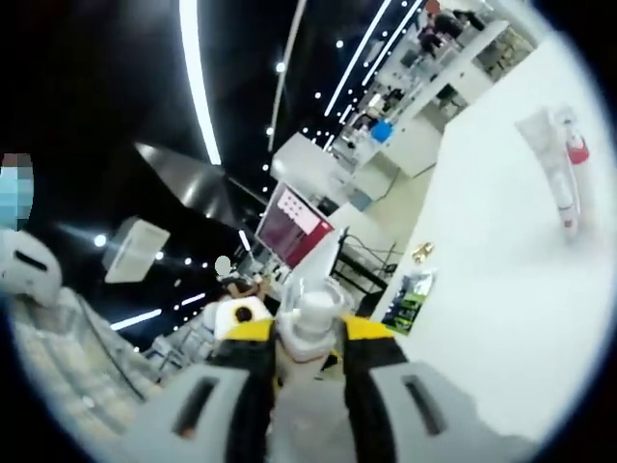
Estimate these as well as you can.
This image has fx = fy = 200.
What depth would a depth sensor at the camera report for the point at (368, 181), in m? Around 3.53 m.
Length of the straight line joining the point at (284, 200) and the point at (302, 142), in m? Around 4.66 m.
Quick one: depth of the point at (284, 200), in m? I'd estimate 0.64 m.
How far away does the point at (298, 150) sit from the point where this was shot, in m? It's roughly 4.71 m from the lens.
